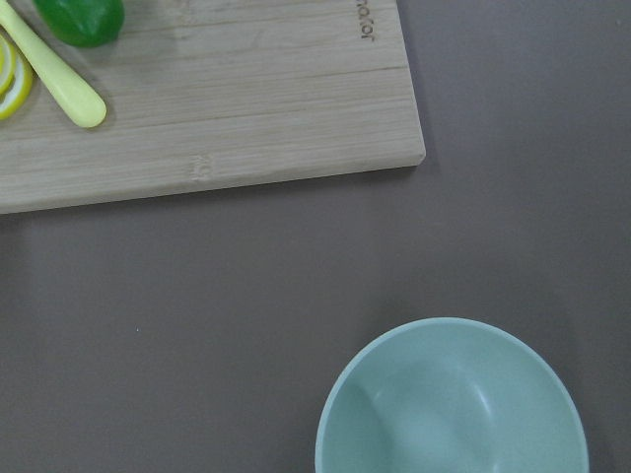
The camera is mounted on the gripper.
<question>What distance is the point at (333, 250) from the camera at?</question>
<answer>293 millimeters</answer>
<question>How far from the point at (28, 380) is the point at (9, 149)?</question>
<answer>139 millimeters</answer>
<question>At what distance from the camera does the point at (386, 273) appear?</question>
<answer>292 millimeters</answer>
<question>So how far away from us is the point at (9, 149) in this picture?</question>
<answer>276 millimeters</answer>
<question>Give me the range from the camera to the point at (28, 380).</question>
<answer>268 millimeters</answer>
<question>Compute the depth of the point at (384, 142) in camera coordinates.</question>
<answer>291 millimeters</answer>
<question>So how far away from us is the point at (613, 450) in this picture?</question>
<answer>282 millimeters</answer>
